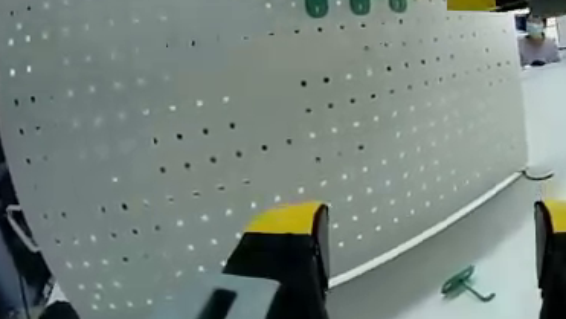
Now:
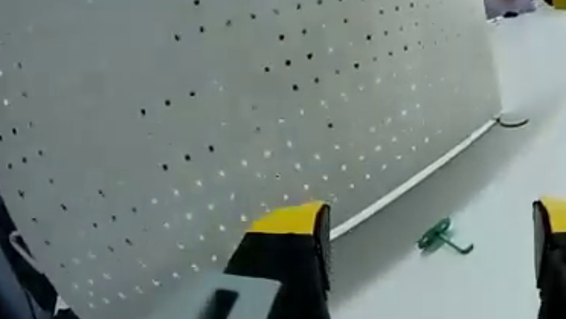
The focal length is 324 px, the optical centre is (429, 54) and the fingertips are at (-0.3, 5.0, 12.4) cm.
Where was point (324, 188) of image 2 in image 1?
[352, 226]
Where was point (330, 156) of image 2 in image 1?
[362, 199]
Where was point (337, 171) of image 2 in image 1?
[367, 213]
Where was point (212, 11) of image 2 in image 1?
[258, 44]
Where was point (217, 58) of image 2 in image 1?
[260, 93]
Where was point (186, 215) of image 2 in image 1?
[210, 241]
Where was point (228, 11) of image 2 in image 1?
[274, 45]
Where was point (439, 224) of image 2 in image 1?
[463, 271]
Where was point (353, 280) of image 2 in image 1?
out of view
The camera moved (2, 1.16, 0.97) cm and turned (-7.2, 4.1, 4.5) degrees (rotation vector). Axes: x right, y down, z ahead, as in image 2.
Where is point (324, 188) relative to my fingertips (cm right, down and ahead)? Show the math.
Match in image 1: (352, 226)
Lens distortion: too large to triangulate
Estimated depth ~ 31.5 cm
Right of the camera ~ -11.3 cm
Down from the camera ~ 14.5 cm
Offset = (right, down, depth) - fingertips = (-11.3, 14.5, 31.5) - (-0.3, 5.0, 12.4) = (-11.0, 9.5, 19.1) cm
Between the fingers? no
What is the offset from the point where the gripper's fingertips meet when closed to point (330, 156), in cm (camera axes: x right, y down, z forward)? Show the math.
Match in image 1: (362, 199)
Lens distortion: too large to triangulate
Estimated depth ~ 32.3 cm
Right of the camera ~ -10.6 cm
Down from the camera ~ 10.9 cm
Offset = (right, down, depth) - fingertips = (-10.6, 10.9, 32.3) - (-0.3, 5.0, 12.4) = (-10.3, 5.9, 19.9) cm
Between the fingers? no
